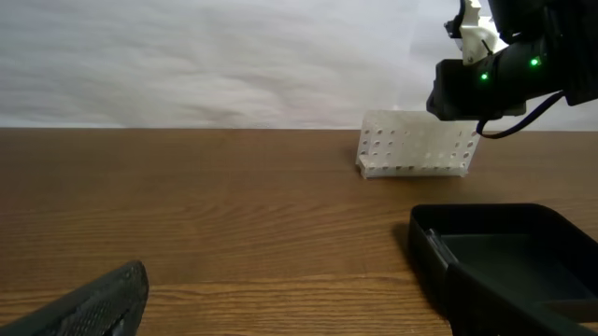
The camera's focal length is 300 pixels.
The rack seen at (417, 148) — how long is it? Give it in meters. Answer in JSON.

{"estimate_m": 0.187}

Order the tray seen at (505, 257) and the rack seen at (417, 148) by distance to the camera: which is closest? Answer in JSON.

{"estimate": "tray"}

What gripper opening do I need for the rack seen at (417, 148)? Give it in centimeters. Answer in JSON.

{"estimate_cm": 10.4}

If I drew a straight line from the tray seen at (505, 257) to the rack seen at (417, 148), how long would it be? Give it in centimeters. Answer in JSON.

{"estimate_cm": 19.1}

